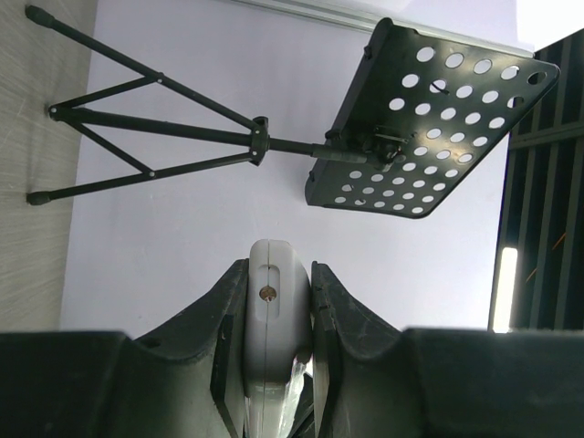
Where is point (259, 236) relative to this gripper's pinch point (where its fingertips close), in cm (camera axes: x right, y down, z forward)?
(-6.1, 1.8, 66.0)

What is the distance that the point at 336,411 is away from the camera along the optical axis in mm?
72

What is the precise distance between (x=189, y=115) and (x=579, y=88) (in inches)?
89.03

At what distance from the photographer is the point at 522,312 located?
90.67 inches

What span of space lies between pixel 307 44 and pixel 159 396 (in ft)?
2.863

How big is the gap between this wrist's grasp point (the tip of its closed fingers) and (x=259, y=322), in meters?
0.040

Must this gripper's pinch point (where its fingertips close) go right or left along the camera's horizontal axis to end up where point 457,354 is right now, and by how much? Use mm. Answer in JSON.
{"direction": "right", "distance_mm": 20}

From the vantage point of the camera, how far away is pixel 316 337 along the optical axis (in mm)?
106

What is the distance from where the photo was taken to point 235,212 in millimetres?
796

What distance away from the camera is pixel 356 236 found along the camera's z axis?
0.859m

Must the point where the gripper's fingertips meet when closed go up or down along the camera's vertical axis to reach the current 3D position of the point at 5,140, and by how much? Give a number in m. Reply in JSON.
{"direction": "up", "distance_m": 0.107}

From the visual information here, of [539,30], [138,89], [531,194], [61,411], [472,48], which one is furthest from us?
[531,194]

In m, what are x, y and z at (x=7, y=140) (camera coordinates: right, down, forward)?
(-0.326, -0.089, 0.441)

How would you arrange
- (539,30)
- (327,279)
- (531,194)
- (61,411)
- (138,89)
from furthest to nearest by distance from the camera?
1. (531,194)
2. (539,30)
3. (138,89)
4. (327,279)
5. (61,411)

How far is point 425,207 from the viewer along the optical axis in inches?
32.81

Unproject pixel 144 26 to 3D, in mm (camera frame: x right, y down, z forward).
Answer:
(-283, -368, 746)

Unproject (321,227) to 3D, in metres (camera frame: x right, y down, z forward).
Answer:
(0.062, 0.018, 0.840)

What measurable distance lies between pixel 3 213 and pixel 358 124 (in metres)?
0.498

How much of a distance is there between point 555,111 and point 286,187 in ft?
6.908

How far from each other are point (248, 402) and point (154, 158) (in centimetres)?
70.2

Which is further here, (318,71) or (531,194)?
(531,194)

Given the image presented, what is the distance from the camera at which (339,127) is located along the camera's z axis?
2.099 ft

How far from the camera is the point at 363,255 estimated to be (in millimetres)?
865

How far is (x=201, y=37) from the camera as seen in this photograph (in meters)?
0.773

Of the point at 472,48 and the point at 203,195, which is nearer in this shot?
the point at 472,48

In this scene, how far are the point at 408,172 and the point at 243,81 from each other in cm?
37.4

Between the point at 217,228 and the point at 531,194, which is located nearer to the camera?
the point at 217,228
